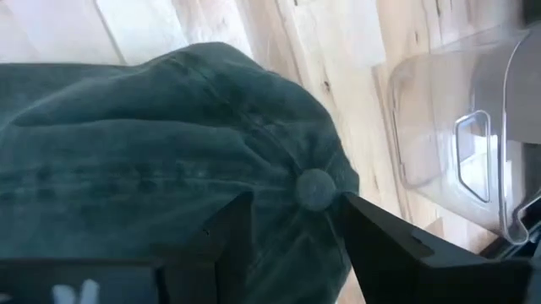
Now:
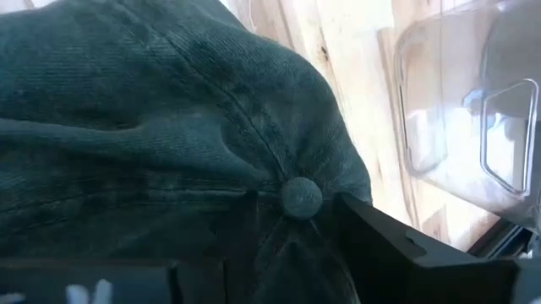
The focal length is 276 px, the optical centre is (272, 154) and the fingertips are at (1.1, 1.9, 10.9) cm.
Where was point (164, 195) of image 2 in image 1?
[197, 183]
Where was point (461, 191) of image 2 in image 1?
[452, 205]
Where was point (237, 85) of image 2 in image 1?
[251, 107]
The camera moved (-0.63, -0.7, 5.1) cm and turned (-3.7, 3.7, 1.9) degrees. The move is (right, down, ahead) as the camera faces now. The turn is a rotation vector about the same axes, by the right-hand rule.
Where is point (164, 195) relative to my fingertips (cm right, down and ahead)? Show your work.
Match in image 1: (197, 183)
Lens distortion: small
Without the rotation = (197, 183) rotated by (3.7, -3.7, -1.9) degrees = (179, 168)
Disparity in y = 168 - 195 = -27 px
Pixels from centre = 168 - 154 = 14 px
Depth = (focal length * move down - pixels from centre * move ahead) / disparity = (276 * (-0.7) - 14 * 5.1) / (-27) = (-193.2 - 71.4) / (-27) = -264.6 / (-27) = 9.8 cm
Right of the camera = (x - centre x) * depth / focal length = (164 - 272) * 9.8 / 276 = -3.8 cm
Down from the camera = (y - centre y) * depth / focal length = (195 - 154) * 9.8 / 276 = 1.5 cm
Offset = (right, down, depth) - fingertips = (-3.8, 1.5, 9.8) - (1.1, 1.9, 10.9) = (-4.9, -0.4, -1.1) cm
If I closed now, would that point be between the fingertips? maybe
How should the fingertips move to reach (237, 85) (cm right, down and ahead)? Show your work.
Match in image 1: (251, 107)
Lens distortion: small
Without the rotation = (251, 107) rotated by (3.7, -3.7, -1.9) degrees = (231, 89)
Disparity in x = 231 - 237 = -6 px, too small to triangulate
Depth: about 10.1 cm
Right of the camera = (x - centre x) * depth / focal length = (237 - 272) * 10.1 / 276 = -1.3 cm
Down from the camera = (y - centre y) * depth / focal length = (85 - 154) * 10.1 / 276 = -2.5 cm
Offset = (right, down, depth) - fingertips = (-1.3, -2.5, 10.1) - (1.1, 1.9, 10.9) = (-2.4, -4.4, -0.8) cm
If I closed now, would that point be between the fingertips? no
